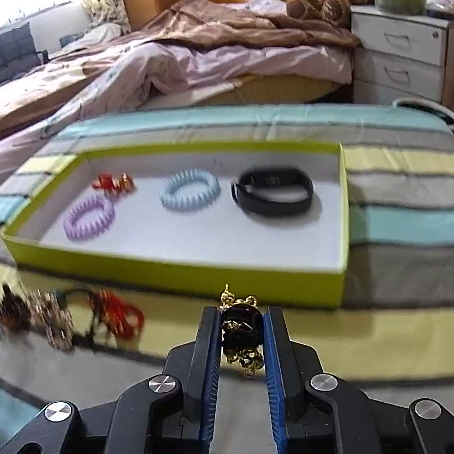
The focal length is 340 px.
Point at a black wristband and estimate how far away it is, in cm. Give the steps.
Location: (270, 177)
Endpoints: (232, 194), (313, 190)
Span in the image = √((313 - 232)² + (194 - 190)²) = 81 px
Physical span ≈ 7.0 cm
Depth = focal length · physical span / span in the image = 340 · 7.0 / 81 = 29.4 cm
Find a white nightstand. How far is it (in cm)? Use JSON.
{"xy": [407, 55], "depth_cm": 98.2}
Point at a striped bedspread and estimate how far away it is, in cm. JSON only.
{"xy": [435, 316], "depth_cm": 18.0}
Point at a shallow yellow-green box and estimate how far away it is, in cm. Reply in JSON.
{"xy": [313, 270], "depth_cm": 18.0}
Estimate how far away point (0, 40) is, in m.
1.838
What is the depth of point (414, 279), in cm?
20.3
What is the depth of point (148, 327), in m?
0.206
